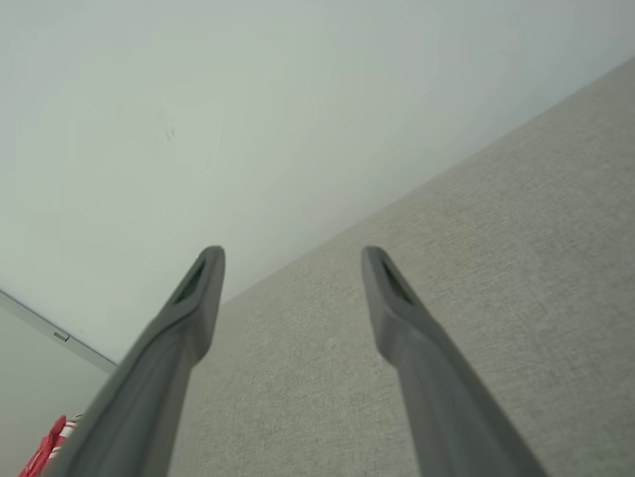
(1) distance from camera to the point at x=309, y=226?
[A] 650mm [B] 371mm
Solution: [A]
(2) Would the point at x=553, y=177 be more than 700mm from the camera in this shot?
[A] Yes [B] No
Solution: [B]
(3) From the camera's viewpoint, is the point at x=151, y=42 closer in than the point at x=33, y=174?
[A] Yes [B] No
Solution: [A]
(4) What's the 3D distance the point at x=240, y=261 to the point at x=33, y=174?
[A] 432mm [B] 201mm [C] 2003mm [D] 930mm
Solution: [A]
